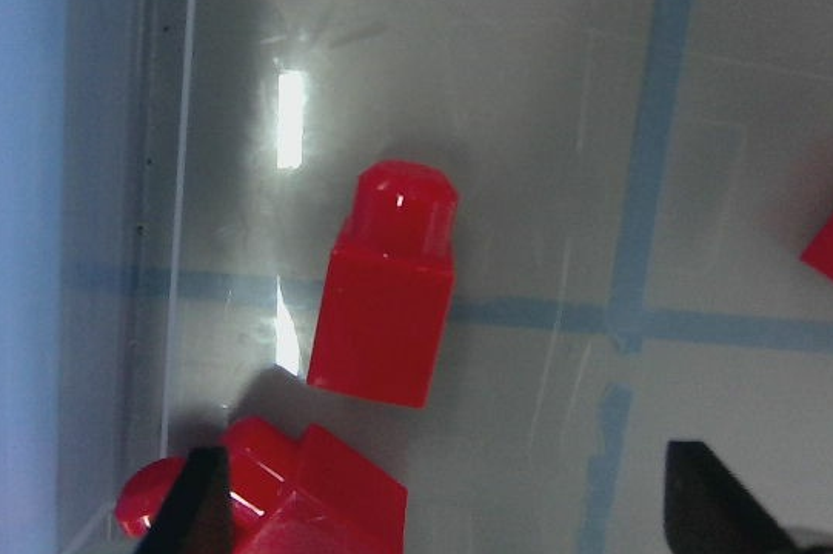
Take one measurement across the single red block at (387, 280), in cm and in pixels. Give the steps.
Physical span ≈ 3.1 cm
Opposite edges: (328, 268), (452, 294)
Apparent span = √((452 - 328)² + (294 - 268)²) = 127 px
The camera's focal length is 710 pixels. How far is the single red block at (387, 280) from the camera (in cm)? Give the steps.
Distance from the camera = focal length × physical span / apparent span = 710 × 3.1 / 127 = 17.3 cm
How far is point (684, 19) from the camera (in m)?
0.191
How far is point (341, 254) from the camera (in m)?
0.173
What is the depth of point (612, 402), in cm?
22.0
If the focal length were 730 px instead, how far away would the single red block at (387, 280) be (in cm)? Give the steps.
Distance from the camera = focal length × physical span / apparent span = 730 × 3.1 / 127 = 17.8 cm
